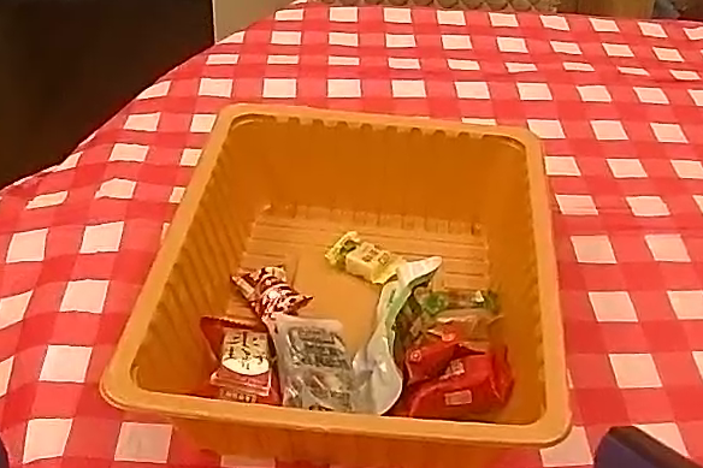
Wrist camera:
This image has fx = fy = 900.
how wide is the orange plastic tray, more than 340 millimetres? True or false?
false
